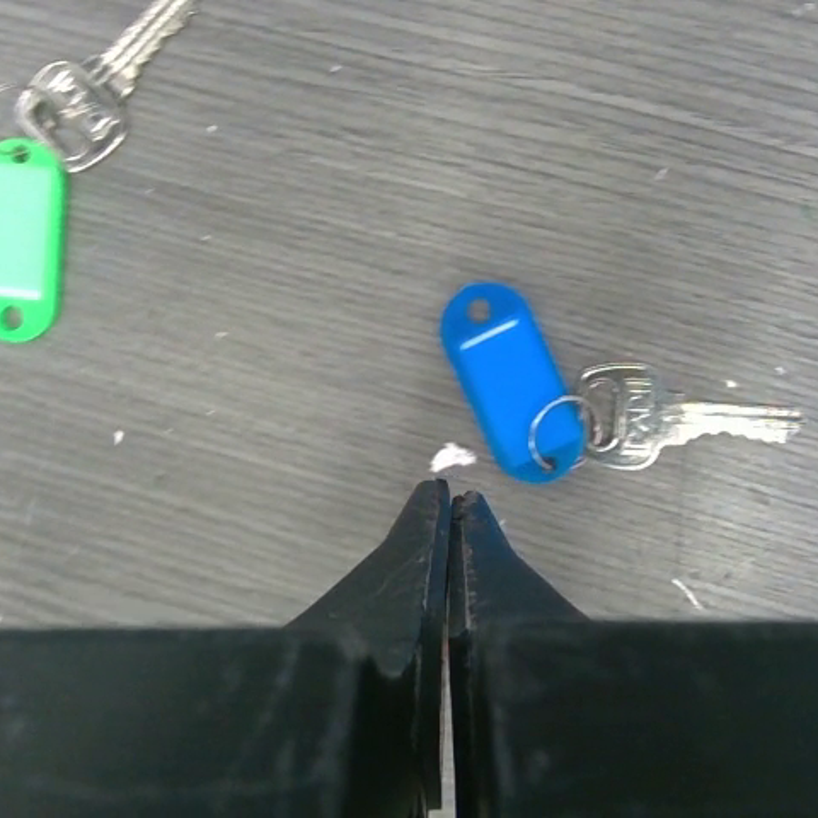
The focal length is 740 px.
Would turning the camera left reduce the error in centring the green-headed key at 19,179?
Yes.
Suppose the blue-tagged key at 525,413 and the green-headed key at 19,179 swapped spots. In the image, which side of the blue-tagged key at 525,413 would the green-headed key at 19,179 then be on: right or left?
Right.
